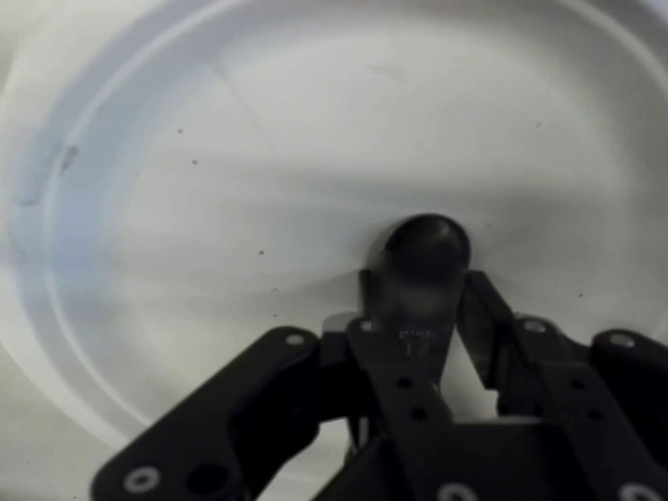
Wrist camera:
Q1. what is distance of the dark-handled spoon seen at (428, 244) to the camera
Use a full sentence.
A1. Seen from the camera, the dark-handled spoon seen at (428, 244) lies at a depth of 156 mm.

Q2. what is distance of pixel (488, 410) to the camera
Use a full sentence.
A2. Seen from the camera, pixel (488, 410) lies at a depth of 208 mm.

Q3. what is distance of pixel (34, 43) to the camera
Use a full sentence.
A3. Seen from the camera, pixel (34, 43) lies at a depth of 119 mm.

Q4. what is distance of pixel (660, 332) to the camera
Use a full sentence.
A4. Seen from the camera, pixel (660, 332) lies at a depth of 177 mm.

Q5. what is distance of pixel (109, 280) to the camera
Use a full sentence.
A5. Seen from the camera, pixel (109, 280) lies at a depth of 163 mm.

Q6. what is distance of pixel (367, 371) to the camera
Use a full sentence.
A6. Seen from the camera, pixel (367, 371) lies at a depth of 101 mm.

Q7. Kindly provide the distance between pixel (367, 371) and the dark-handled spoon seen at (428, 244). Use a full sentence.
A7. The direct distance between pixel (367, 371) and the dark-handled spoon seen at (428, 244) works out to 65 mm.

